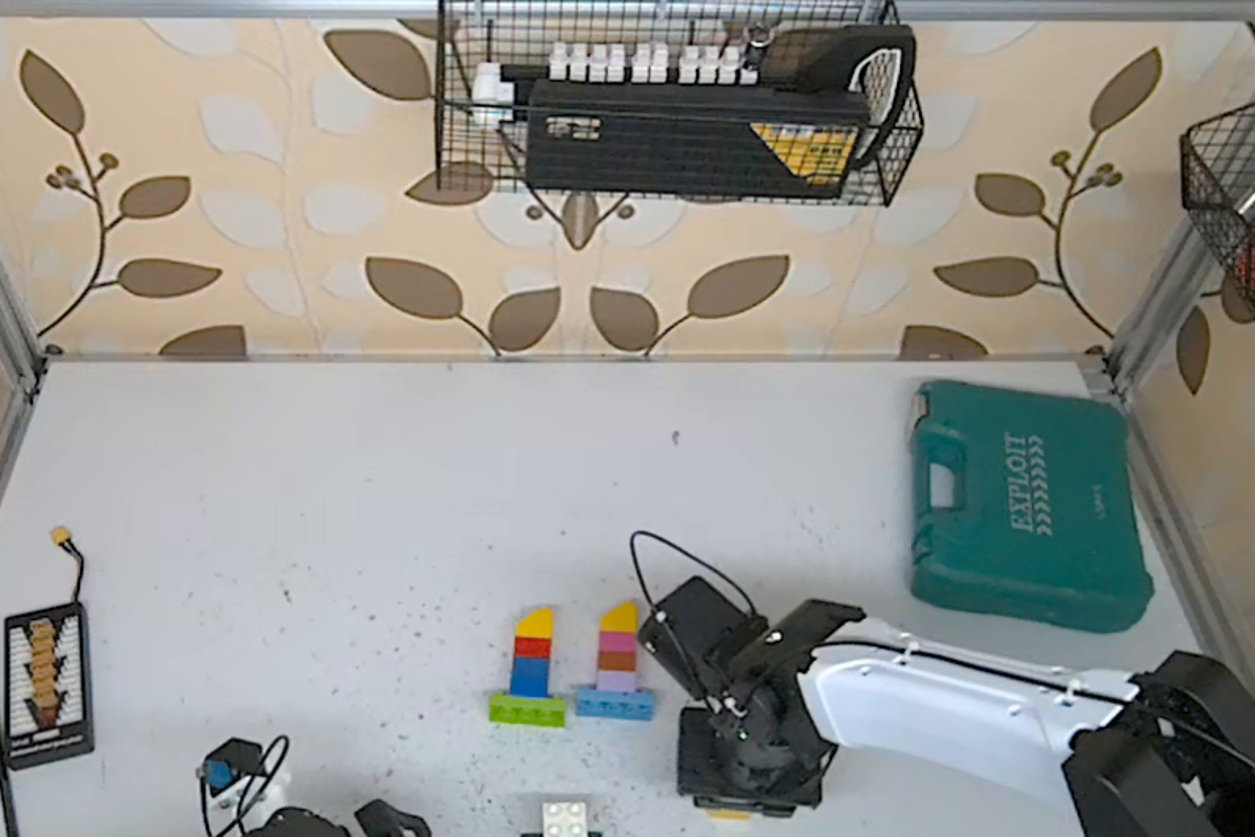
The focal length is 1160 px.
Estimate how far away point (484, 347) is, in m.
1.255
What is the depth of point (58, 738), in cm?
94.4
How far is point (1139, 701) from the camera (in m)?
0.520
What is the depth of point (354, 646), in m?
1.015
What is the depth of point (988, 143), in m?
1.053
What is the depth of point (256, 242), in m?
1.141
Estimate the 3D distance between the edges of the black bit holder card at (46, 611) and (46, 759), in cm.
12.9
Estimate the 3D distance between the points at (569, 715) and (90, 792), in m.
0.395
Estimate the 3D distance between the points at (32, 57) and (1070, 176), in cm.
94.5
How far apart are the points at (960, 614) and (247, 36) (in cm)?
79.3
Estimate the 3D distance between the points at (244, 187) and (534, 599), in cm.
47.4
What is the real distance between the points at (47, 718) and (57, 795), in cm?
6.2
